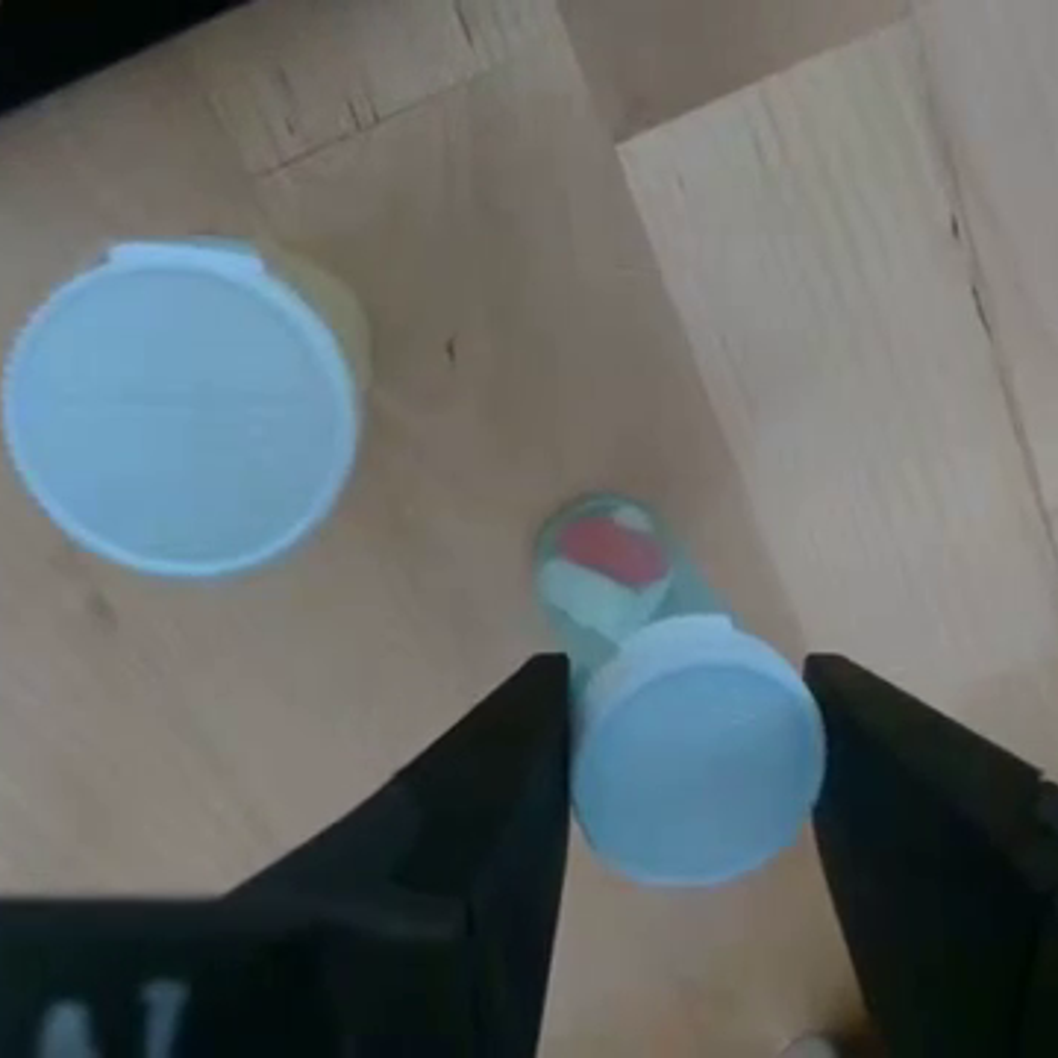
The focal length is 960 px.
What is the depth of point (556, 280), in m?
0.13
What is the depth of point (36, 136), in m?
0.12
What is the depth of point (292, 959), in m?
0.04
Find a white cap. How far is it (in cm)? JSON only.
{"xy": [180, 401], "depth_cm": 7.2}
